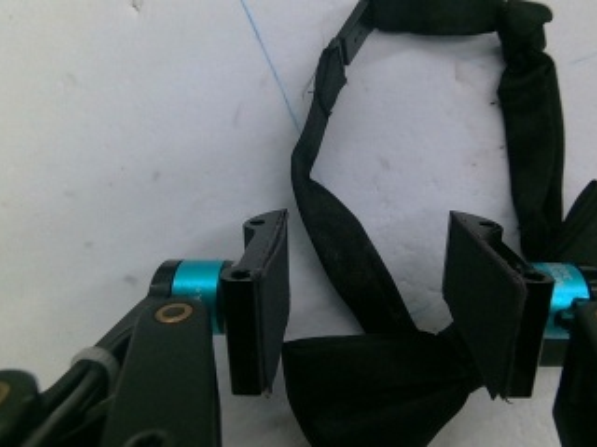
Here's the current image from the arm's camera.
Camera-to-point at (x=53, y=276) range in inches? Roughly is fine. Roughly 5in
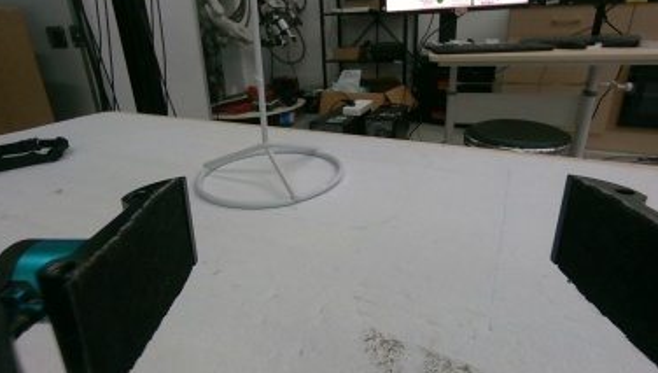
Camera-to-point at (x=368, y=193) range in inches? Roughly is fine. Roughly 12in
